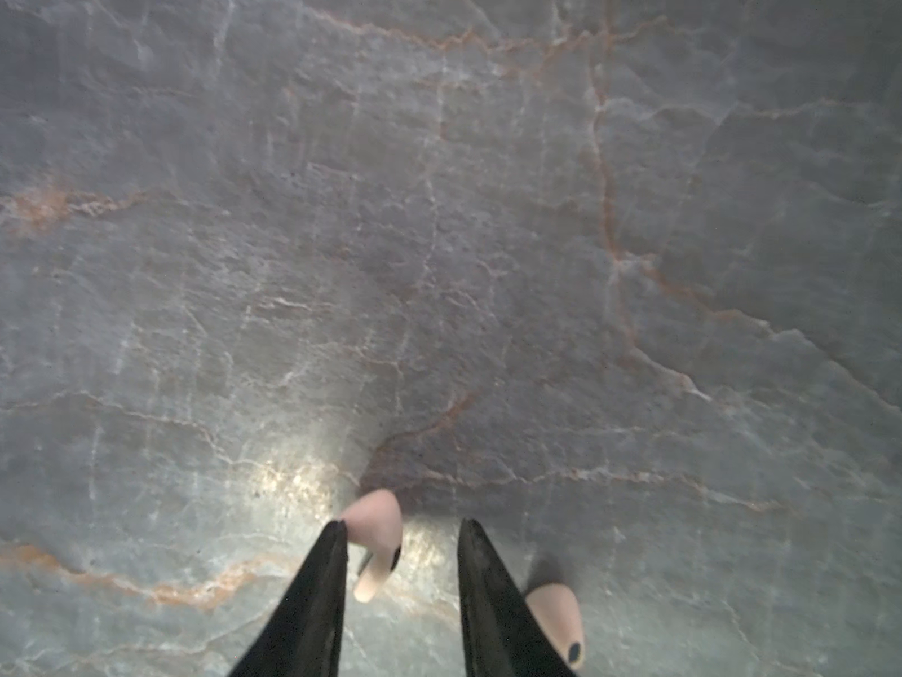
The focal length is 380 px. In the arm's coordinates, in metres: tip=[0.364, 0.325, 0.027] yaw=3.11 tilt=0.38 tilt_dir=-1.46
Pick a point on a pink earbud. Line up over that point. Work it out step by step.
Pink earbud: at (374, 538)
Going straight down, the gripper lands at: (401, 530)
Error right in the picture ≈ -0.007 m
Error up in the picture ≈ -0.001 m
Picture right, in the arm's axes = (cos(yaw), sin(yaw)) = (cos(3.11), sin(3.11)) = (-1.000, 0.032)
Picture up, in the arm's axes = (-sin(yaw), cos(yaw)) = (-0.032, -1.000)
Move = error right × picture right + error up × picture up = -0.007 × (-1.000, 0.032) + (-0.001) × (-0.032, -1.000) = (0.007, 0.001) m
New position = tip + move = (0.364, 0.325) + (0.007, 0.001) = (0.371, 0.326) m
Length of the move = √(0.007² + 0.001²) = 0.007 m
Lined up before moving (within 0.02 m)? 0.007 < 0.02, so yes
